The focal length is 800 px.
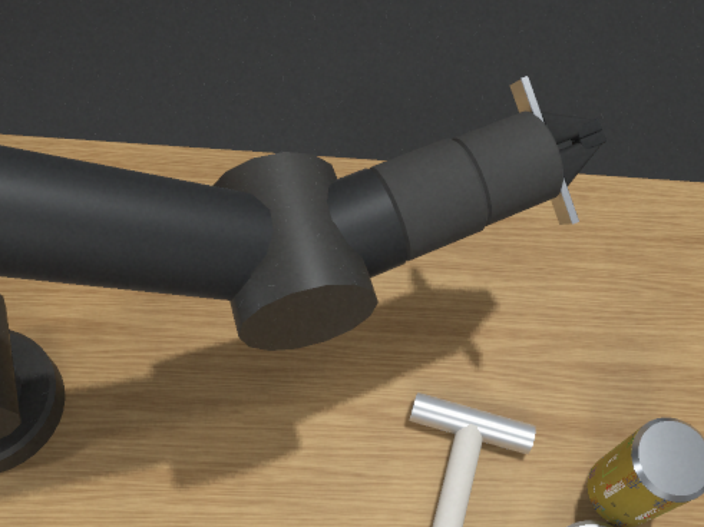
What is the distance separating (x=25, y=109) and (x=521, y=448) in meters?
1.298

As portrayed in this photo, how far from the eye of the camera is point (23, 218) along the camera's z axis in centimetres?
42.9

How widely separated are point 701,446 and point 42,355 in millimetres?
544

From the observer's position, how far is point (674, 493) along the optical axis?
56.9 centimetres

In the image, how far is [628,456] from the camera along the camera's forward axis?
23.29 inches

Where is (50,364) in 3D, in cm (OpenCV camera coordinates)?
(-25.2, 8.6, 69.7)

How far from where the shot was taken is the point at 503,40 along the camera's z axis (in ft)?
5.782

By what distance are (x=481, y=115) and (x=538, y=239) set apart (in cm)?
90.6

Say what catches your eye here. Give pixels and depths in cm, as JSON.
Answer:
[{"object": "hammer", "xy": [453, 503], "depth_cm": 65.6}]

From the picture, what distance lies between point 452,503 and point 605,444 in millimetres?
162

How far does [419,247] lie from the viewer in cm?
53.6

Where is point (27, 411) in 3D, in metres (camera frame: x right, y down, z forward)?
(-0.262, 0.121, 0.674)

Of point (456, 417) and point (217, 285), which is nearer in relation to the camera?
point (217, 285)

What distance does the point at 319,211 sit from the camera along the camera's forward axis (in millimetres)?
514

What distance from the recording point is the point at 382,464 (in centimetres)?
69.5

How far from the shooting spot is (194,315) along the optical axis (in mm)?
756
